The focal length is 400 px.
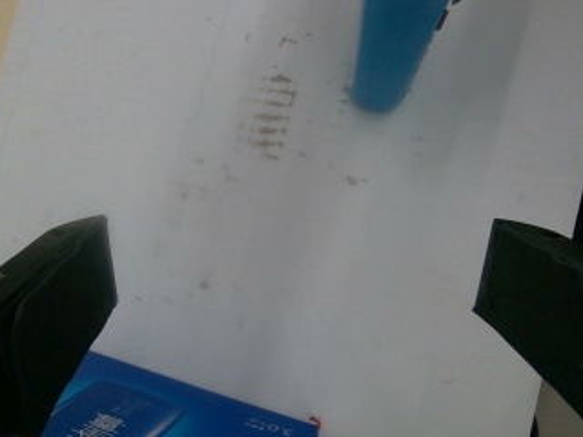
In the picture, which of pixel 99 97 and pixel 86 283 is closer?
pixel 86 283

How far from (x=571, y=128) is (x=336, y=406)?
272 millimetres

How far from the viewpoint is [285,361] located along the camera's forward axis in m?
0.307

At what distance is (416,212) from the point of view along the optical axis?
312mm

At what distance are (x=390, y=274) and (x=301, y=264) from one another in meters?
0.068

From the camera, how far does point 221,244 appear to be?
318mm

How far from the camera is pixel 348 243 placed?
0.313 metres

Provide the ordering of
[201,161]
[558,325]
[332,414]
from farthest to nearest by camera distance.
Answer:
[201,161] → [332,414] → [558,325]

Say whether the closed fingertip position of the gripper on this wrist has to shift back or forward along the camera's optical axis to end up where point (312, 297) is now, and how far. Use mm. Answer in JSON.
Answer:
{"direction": "forward", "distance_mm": 196}

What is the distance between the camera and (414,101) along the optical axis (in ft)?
1.049

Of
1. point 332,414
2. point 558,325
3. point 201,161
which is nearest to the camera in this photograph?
point 558,325

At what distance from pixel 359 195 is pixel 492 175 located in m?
0.099

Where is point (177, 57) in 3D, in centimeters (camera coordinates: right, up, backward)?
(-9.9, 14.0, -33.5)

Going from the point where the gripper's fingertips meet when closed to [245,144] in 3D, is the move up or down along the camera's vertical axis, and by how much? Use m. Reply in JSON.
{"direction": "up", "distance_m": 0.068}

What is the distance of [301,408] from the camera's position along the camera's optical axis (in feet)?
0.995

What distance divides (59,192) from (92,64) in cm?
11.9

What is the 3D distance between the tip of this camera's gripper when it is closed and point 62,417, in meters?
0.188

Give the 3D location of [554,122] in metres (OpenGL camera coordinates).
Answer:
(0.195, 0.071, -0.313)

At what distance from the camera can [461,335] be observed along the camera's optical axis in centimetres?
30.2

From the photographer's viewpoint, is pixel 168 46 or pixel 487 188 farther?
pixel 168 46

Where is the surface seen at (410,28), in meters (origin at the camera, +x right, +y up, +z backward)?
(0.062, 0.099, -0.212)

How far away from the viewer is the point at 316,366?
12.03 inches

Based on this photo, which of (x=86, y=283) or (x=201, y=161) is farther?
(x=201, y=161)

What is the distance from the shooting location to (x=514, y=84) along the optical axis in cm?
31.7

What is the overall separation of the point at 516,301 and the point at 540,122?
281mm

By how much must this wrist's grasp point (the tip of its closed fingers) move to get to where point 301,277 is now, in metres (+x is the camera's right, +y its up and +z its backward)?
(0.008, -0.039, -0.198)

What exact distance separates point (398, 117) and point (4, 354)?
30.9cm
